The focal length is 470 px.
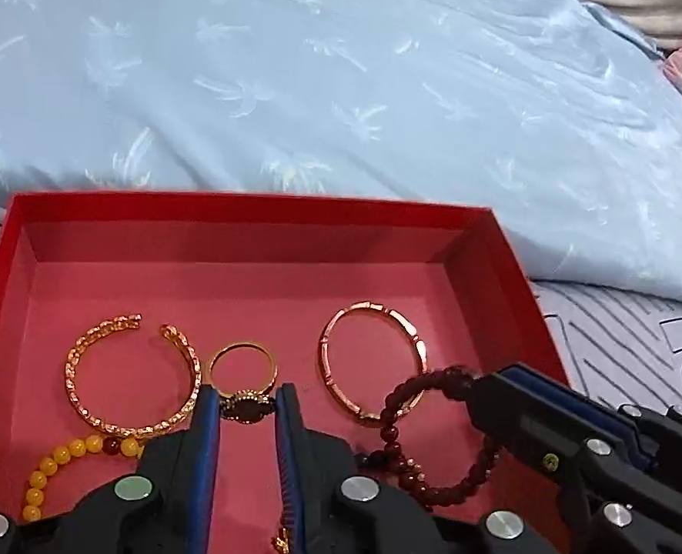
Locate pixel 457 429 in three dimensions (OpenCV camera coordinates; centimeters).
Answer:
(5.9, 7.3, 21.8)

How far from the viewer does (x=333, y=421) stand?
0.203m

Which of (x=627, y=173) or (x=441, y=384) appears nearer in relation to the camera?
(x=441, y=384)

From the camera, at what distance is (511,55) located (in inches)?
17.94

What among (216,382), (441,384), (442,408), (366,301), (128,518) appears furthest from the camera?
(366,301)

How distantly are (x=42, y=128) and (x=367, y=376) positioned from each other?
0.212m

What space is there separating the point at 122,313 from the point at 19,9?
290mm

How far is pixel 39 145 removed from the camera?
20.0cm

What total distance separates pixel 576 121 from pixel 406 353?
0.323 m

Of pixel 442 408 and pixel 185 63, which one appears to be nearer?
pixel 442 408

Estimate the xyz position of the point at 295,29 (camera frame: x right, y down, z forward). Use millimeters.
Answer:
(-28, -197, 340)

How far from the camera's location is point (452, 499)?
0.183 metres

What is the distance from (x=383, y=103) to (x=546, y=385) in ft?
0.752

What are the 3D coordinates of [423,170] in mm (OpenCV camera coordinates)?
(51, -62, 275)

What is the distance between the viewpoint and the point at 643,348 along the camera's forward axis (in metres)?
0.297

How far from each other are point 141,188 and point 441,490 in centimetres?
19.4

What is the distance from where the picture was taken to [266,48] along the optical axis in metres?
0.310

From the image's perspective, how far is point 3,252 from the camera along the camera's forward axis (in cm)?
15.4

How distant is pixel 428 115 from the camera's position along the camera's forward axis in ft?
1.036

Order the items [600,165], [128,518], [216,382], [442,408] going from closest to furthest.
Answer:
[128,518] < [216,382] < [442,408] < [600,165]

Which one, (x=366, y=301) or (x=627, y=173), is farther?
(x=627, y=173)

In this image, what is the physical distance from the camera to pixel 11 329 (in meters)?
0.162

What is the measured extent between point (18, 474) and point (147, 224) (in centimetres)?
12.4
